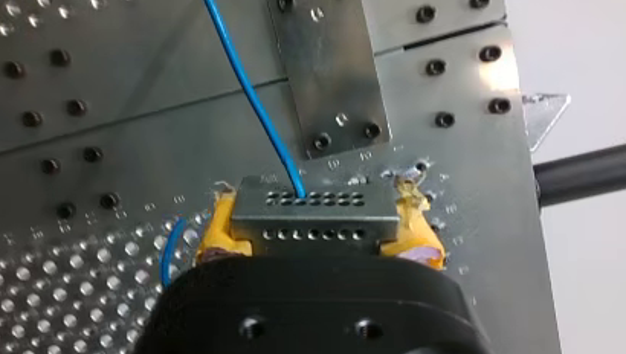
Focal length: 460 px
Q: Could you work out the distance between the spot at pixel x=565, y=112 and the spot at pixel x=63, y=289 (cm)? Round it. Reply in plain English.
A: Close to 37 cm.
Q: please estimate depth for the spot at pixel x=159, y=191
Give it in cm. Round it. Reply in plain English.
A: The depth is 31 cm.
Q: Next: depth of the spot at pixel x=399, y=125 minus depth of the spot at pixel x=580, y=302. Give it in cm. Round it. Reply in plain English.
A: I'd say -5 cm.
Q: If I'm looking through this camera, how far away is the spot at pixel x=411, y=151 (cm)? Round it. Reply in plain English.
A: 29 cm or so.
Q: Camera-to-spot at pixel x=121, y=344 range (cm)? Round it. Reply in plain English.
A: About 33 cm.
